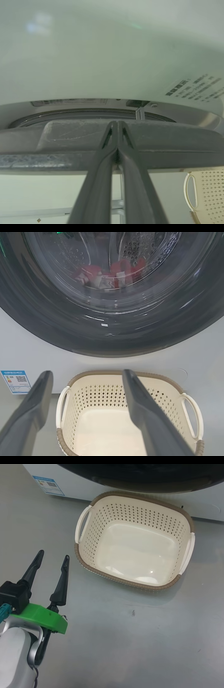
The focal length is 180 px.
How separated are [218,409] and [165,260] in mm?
461

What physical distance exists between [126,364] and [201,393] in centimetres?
30.9

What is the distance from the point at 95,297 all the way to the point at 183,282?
0.161 m

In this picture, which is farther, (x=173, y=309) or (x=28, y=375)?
(x=28, y=375)

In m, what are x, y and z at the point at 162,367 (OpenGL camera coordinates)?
(0.126, -0.062, -0.478)

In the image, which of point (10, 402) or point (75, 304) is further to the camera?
point (10, 402)

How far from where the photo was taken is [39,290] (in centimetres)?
28.5

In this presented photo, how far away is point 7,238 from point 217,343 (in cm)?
46.6

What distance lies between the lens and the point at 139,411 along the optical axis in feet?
0.257

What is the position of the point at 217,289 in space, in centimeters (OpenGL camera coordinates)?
(16.4, 8.6, -30.3)

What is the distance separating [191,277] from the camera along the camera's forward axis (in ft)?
1.063

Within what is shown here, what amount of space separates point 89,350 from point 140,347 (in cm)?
9.9

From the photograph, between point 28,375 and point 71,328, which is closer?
point 71,328

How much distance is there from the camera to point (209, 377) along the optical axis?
0.665 meters

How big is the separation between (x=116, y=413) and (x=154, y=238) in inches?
16.85

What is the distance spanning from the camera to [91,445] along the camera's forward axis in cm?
43.2

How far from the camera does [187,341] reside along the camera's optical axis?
42.7 centimetres

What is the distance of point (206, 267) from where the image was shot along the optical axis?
30.3cm

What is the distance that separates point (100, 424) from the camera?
1.559ft

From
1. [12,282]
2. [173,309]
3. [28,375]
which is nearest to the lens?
[12,282]

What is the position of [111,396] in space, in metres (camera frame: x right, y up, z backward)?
(-0.004, -0.146, -0.492)

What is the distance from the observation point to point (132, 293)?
36.3cm

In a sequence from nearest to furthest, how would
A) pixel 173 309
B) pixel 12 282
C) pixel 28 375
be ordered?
1. pixel 12 282
2. pixel 173 309
3. pixel 28 375
